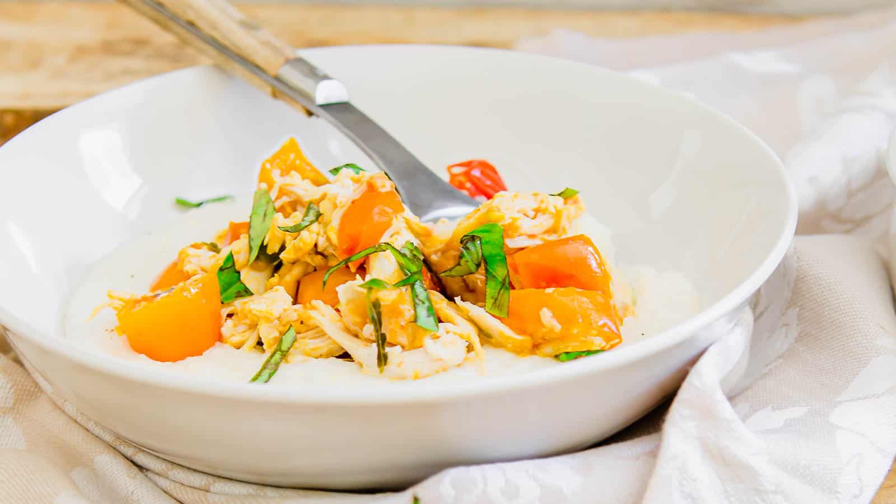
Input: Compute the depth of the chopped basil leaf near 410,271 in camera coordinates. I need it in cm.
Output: 32.2 centimetres.
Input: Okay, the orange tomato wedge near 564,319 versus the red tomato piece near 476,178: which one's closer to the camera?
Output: The orange tomato wedge.
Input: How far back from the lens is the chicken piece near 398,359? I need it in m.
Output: 0.300 metres.
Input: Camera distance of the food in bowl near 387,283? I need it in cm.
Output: 31.3 centimetres.
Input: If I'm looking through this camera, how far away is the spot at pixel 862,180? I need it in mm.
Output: 406 millimetres.
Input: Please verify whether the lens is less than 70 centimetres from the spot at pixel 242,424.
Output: Yes.
